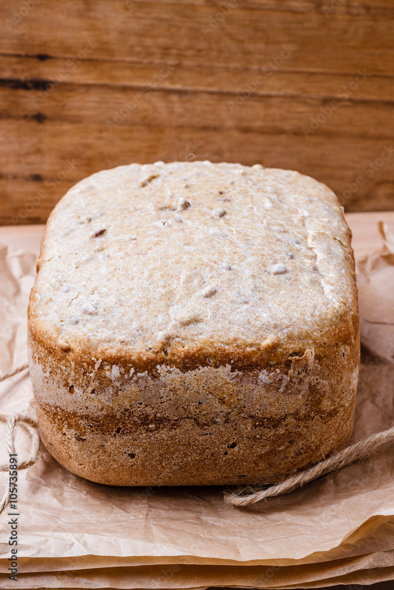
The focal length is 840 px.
How wide must the gripper open to fit around the loaf of bread at <194, 324>?
15.6 centimetres.

Where along the depth axis is the loaf of bread at <194, 324>, counting from the camera?
35.2 centimetres.

